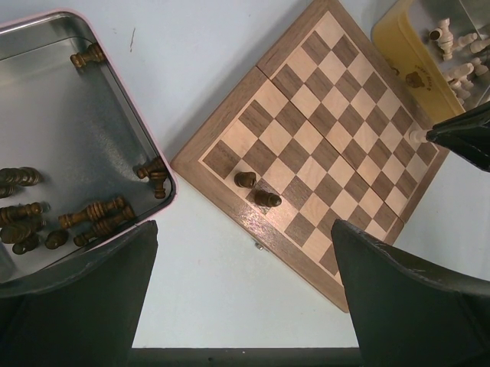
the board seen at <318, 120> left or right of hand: Right.
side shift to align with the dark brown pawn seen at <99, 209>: Left 5.3 in.
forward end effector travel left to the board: 7.9 in.
